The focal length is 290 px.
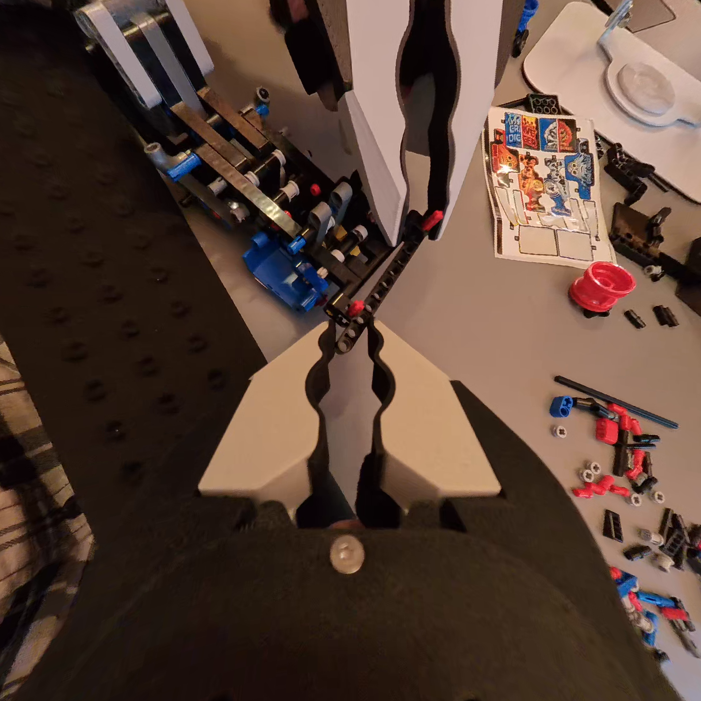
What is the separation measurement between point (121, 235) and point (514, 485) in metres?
0.20

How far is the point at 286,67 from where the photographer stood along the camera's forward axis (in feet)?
0.76

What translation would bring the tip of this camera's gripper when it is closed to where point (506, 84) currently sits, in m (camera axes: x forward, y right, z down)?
(0.118, 0.143, -0.229)

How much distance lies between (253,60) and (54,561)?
1.114 feet

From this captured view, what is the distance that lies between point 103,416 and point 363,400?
128 mm

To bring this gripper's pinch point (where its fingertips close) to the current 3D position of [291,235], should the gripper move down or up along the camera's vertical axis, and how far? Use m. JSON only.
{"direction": "up", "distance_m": 0.041}

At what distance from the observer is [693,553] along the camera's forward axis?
0.18 meters

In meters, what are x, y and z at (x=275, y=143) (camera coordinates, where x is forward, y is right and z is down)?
(0.150, -0.038, -0.106)

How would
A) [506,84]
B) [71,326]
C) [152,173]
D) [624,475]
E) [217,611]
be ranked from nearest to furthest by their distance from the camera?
1. [217,611]
2. [71,326]
3. [152,173]
4. [624,475]
5. [506,84]

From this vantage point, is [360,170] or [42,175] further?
[42,175]

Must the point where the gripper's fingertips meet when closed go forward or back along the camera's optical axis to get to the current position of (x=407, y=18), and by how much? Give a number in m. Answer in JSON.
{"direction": "back", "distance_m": 0.044}

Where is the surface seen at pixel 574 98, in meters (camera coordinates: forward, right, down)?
(0.276, 0.210, -0.237)

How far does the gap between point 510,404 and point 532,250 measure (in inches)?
4.87

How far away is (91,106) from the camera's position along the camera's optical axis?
172 millimetres

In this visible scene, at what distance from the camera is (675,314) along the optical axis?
0.24 meters

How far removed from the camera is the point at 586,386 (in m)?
0.21

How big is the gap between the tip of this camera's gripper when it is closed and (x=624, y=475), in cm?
21.0

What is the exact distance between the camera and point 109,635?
0.04 meters

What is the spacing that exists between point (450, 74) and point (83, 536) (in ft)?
0.89

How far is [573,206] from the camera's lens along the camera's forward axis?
0.810ft

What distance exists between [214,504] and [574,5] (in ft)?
1.78

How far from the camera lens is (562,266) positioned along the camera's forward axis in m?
0.23

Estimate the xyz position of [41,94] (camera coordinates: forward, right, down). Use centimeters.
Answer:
(16.7, -17.6, -14.6)

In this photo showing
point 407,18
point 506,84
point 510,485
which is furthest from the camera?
point 506,84

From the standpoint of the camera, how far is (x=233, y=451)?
0.233 ft

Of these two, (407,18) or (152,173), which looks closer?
(407,18)

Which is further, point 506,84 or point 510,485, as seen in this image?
point 506,84
